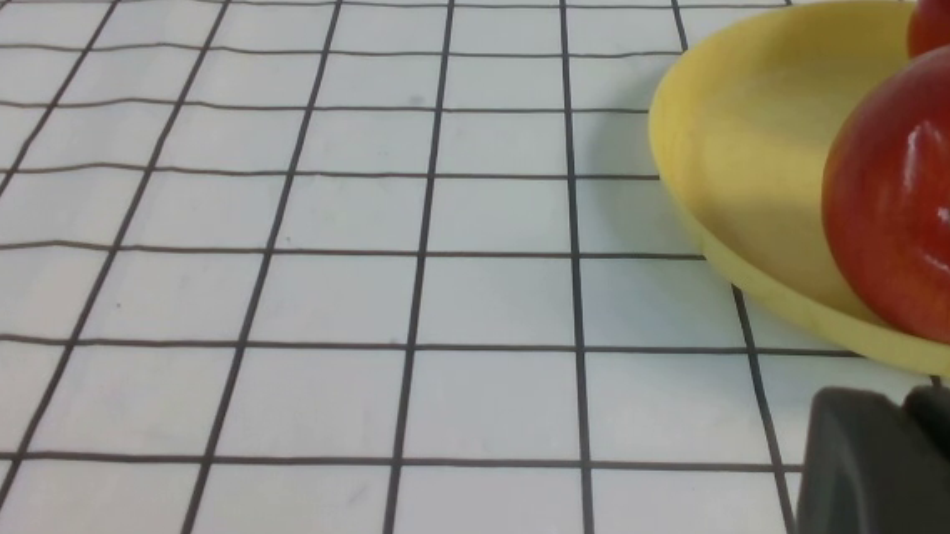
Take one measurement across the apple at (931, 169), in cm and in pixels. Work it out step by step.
Real span ≈ 7.4 cm
Opposite edges: (931, 50), (931, 339)
Span in the image = 339 - 50 = 289 px
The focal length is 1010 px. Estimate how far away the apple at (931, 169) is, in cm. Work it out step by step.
Depth = focal length · real span / span in the image = 1010 · 7.4 / 289 = 25.9 cm
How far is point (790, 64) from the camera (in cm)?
38.8
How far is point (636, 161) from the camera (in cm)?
35.4
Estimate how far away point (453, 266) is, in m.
0.315
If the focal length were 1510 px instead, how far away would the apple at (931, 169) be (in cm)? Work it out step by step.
Depth = focal length · real span / span in the image = 1510 · 7.4 / 289 = 38.7 cm
